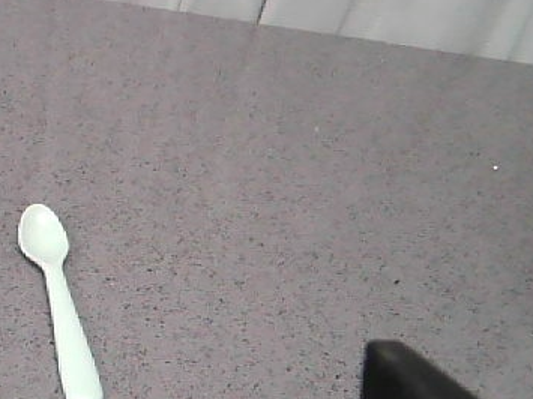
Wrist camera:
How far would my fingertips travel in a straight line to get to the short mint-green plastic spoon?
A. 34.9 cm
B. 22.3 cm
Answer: A. 34.9 cm
